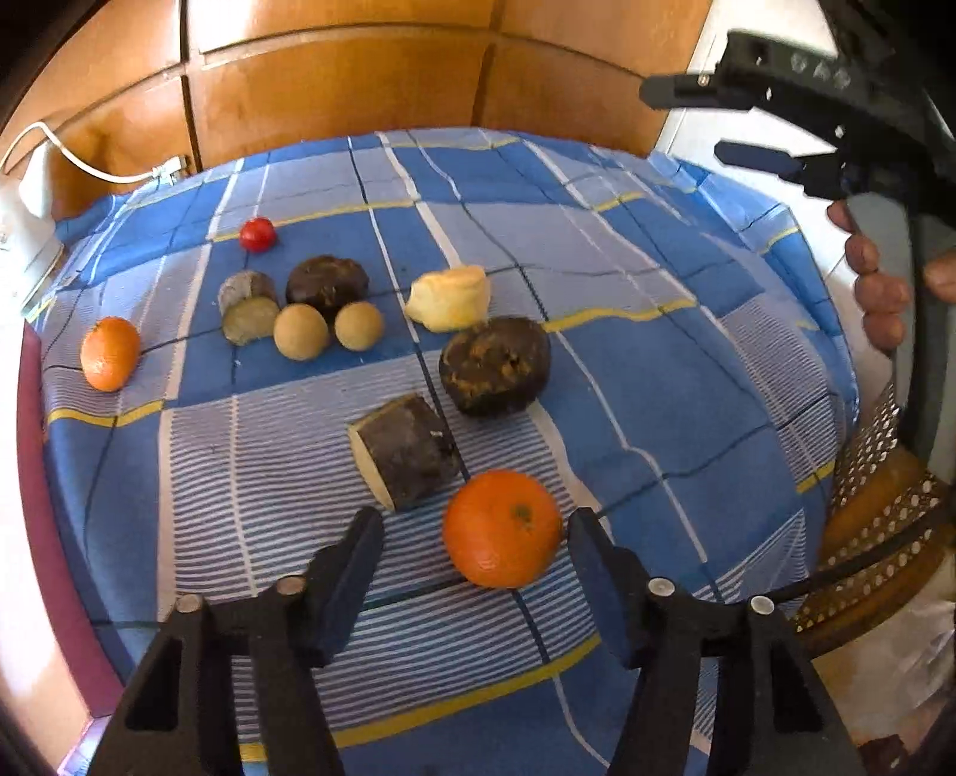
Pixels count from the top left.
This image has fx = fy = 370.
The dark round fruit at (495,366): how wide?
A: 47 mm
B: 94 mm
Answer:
A: 47 mm
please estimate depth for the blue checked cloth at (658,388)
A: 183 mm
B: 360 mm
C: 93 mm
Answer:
A: 183 mm
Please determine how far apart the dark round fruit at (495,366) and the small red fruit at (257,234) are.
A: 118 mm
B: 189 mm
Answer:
B: 189 mm
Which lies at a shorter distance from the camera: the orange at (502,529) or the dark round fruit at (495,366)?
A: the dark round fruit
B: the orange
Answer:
B: the orange
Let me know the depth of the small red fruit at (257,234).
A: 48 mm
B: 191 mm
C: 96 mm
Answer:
B: 191 mm
